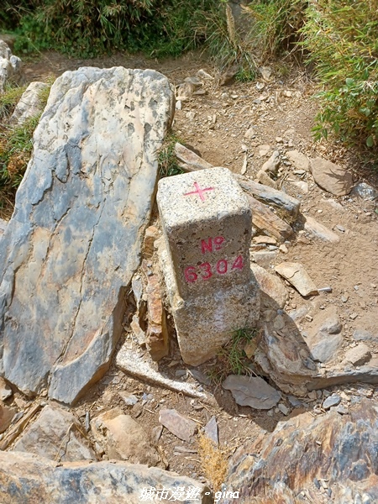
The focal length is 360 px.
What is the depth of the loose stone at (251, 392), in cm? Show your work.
Opposite edges: (222, 385), (281, 397)
True size ≈ 13.7 cm
Apparent size = √((281 - 222)² + (397 - 385)²) = 60 px
Depth = focal length · true size / apparent size = 360 · 13.7 / 60 = 82.2 cm
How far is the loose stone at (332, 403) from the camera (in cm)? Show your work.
Opposite edges: (322, 406), (340, 397)
True size ≈ 4.4 cm
Apparent size = √((340 - 322)² + (406 - 397)²) = 20 px
Depth = focal length · true size / apparent size = 360 · 4.4 / 20 = 79.2 cm
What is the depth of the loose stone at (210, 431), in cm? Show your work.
Opposite edges: (214, 416), (215, 446)
True size ≈ 6.4 cm
Apparent size = √((215 - 214)² + (446 - 416)²) = 30 px
Depth = focal length · true size / apparent size = 360 · 6.4 / 30 = 76.8 cm
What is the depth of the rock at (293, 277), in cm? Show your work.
Opposite edges: (282, 262), (316, 295)
True size ≈ 13.0 cm
Apparent size = √((316 - 282)² + (295 - 262)²) = 47 px
Depth = focal length · true size / apparent size = 360 · 13.0 / 47 = 99.6 cm
